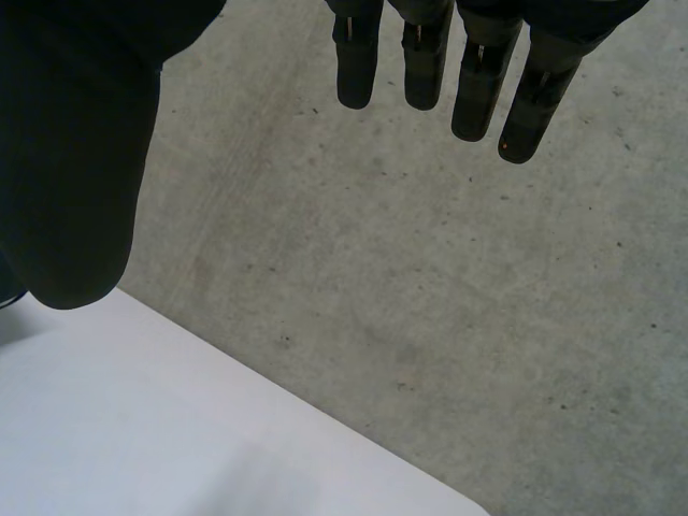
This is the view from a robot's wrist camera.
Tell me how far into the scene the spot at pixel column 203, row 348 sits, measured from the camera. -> 702 mm
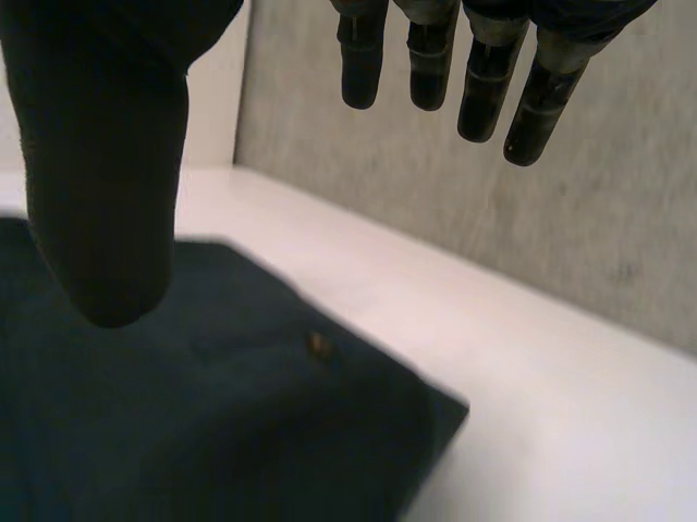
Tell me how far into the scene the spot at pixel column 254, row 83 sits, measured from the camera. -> 898 mm
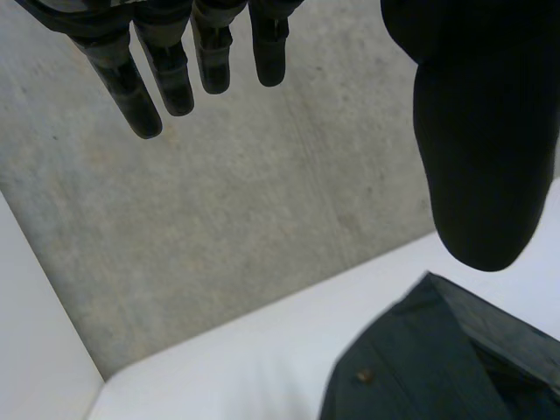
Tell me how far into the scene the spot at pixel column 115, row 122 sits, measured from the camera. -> 640 mm
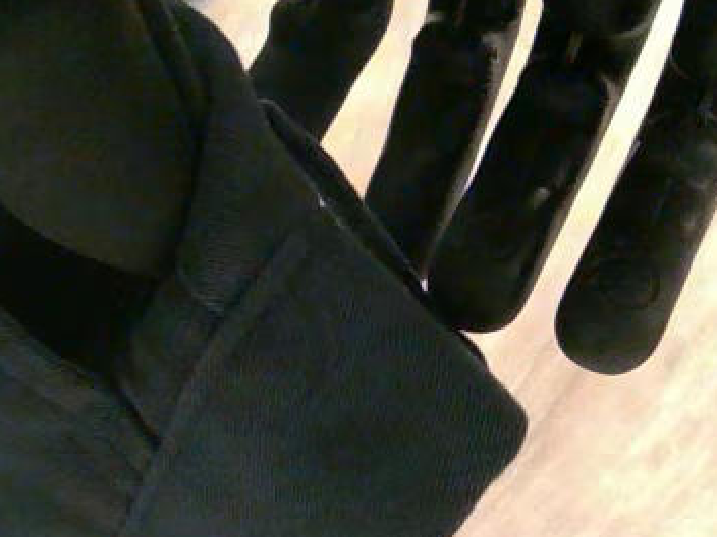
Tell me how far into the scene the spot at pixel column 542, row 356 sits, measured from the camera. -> 659 mm
